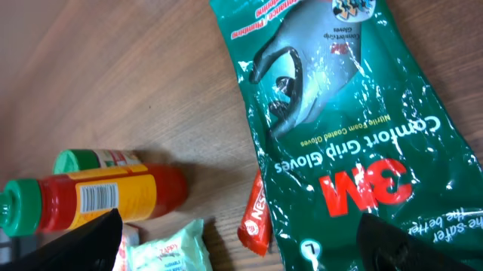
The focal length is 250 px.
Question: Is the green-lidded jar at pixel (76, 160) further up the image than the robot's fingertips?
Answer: yes

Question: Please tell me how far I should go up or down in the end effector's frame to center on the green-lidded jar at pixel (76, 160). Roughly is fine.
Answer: 6 cm down

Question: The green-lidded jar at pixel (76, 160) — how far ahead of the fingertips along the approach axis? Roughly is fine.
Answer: 16 cm

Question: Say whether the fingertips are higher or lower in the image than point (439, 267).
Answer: higher

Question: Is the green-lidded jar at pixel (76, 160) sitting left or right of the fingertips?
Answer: left

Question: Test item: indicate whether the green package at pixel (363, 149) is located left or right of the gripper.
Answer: right

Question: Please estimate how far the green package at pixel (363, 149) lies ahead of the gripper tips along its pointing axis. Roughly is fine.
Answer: 8 cm

